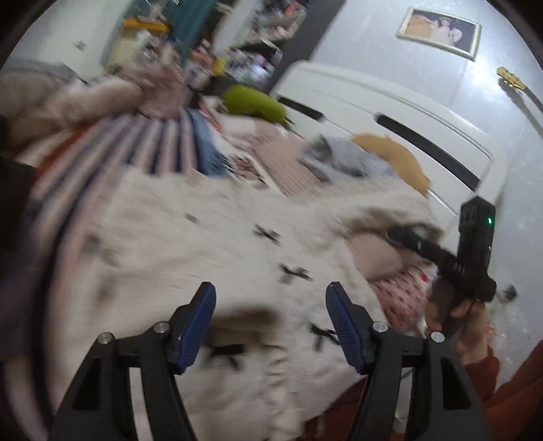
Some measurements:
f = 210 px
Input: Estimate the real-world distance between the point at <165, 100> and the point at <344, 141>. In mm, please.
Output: Just about 784mm.
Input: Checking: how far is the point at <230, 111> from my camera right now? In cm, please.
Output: Looks like 98.2cm.
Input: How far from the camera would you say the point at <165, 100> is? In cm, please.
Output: The camera is 75.7cm from the point at <165, 100>.
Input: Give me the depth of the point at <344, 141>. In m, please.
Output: Its depth is about 0.610m.
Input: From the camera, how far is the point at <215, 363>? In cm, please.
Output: 15.8cm, roughly.
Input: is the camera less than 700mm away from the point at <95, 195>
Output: Yes.
